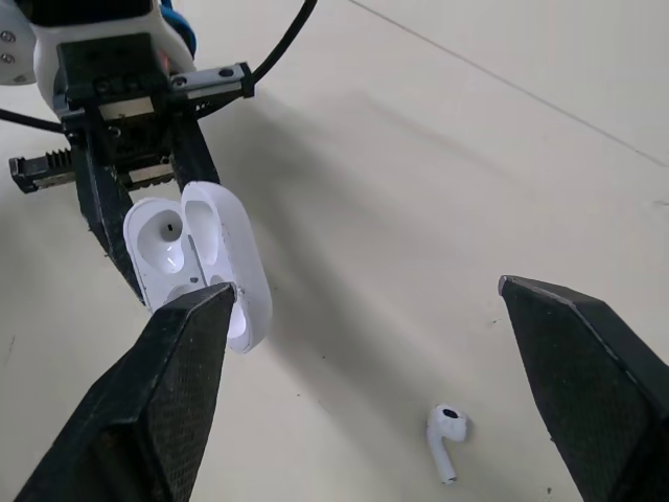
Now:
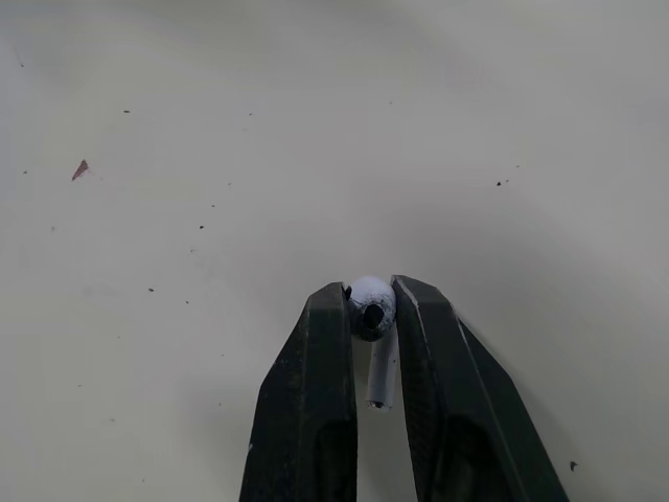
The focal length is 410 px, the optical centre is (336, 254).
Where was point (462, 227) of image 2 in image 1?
[486, 360]
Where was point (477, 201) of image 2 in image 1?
[493, 343]
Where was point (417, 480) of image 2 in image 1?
on the gripper
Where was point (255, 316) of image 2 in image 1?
[368, 421]
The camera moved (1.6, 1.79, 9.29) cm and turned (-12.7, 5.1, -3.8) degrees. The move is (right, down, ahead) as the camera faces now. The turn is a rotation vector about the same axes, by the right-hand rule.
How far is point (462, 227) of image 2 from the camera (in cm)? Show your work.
In image 1: (486, 360)
Lens distortion: small
Without the rotation = (486, 360) rotated by (12.7, -5.1, 3.8) degrees = (438, 273)
Disparity in y = 273 - 227 = 46 px
Pixels from centre = 273 - 254 = 19 px
Depth = (focal length · move down - pixels from centre · move ahead) / disparity = (410 · 1.79 - 19 · 9.29) / 46 = (733.9 - 176.51) / 46 = 557.39 / 46 = 12.1 cm
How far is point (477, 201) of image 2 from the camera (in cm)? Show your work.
In image 1: (493, 343)
Lens distortion: small
Without the rotation = (493, 343) rotated by (12.7, -5.1, 3.8) degrees = (446, 258)
Disparity in y = 258 - 201 = 57 px
Pixels from centre = 258 - 254 = 4 px
Depth = (focal length · move down - pixels from centre · move ahead) / disparity = (410 · 1.79 - 4 · 9.29) / 57 = (733.9 - 37.16) / 57 = 696.74 / 57 = 12.2 cm
